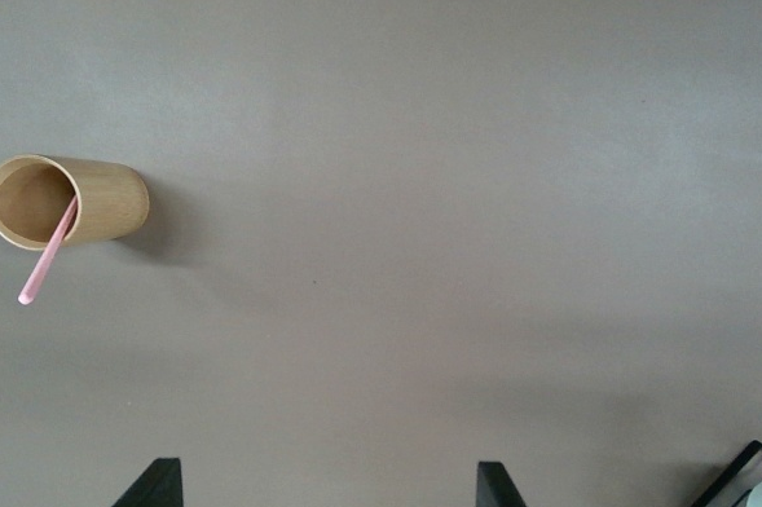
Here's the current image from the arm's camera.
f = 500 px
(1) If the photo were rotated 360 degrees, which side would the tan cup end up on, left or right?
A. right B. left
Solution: B
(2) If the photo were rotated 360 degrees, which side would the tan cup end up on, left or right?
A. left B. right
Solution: A
